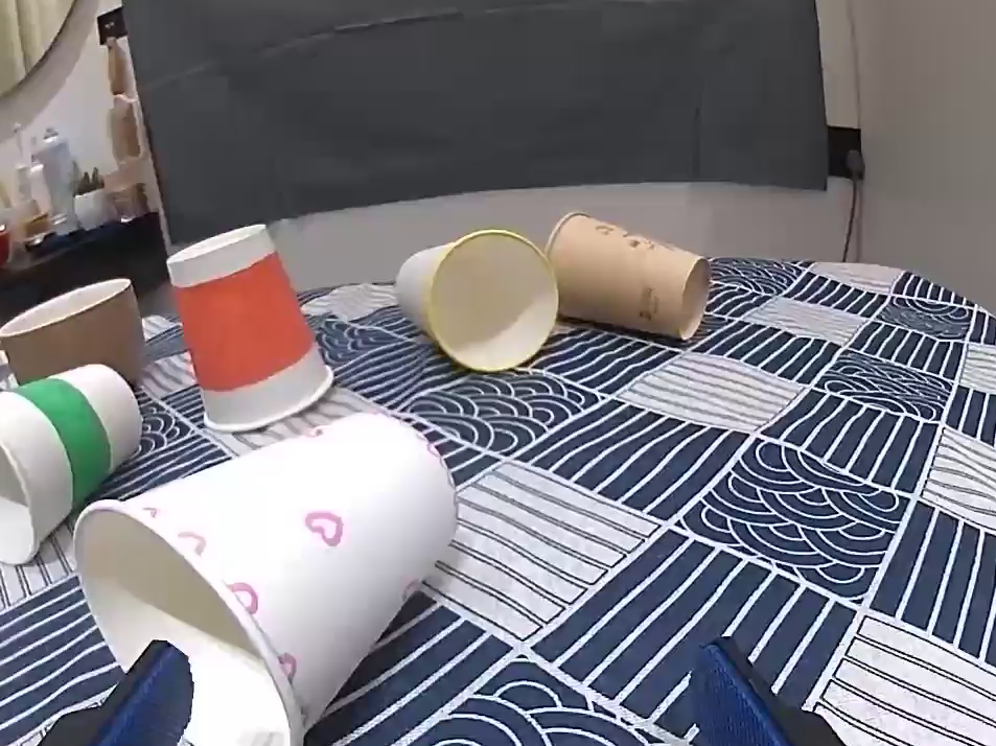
### If something is placed just right of the brown mug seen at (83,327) in the picture, is it on the side of the brown mug that faces the tan paper cup seen at (623,280)?
yes

### To carry the brown mug over to the heart-print cup seen at (275,563), should the arm head toward the right side of the frame?
yes

### If you slide a card upward over the picture from the bottom, which of the heart-print cup seen at (275,563) or the brown mug disappears sooner?
the heart-print cup

### After mirroring the image horizontally, which of the two has the smaller x coordinate, the tan paper cup seen at (623,280) or the heart-print cup seen at (275,563)?
the tan paper cup

### Using a depth slice that isolates whichever of the brown mug and the heart-print cup seen at (275,563) is nearer, would the slice contain the heart-print cup seen at (275,563)?
yes

### Is it correct to say that the heart-print cup seen at (275,563) sits nearer to the camera than the orange-banded cup seen at (257,365)?
yes

